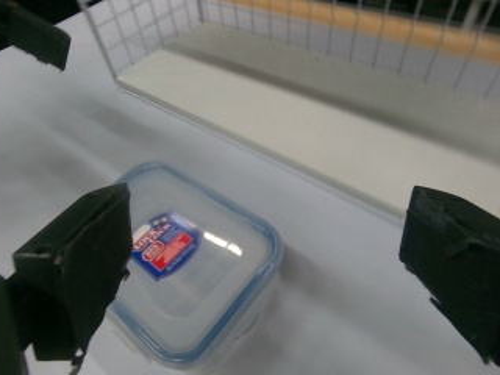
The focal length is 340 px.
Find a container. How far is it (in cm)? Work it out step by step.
Pixel: (194, 261)
Edges: (137, 351), (216, 193)
Apparent size = √((216 − 137)² + (351 − 193)²) = 177 px
True size ≈ 9.8 cm
Depth = focal length × true size ÷ apparent size = 340 × 9.8 ÷ 177 = 18.8 cm
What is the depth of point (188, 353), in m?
0.158
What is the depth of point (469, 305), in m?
0.070
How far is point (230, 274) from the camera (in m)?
0.180
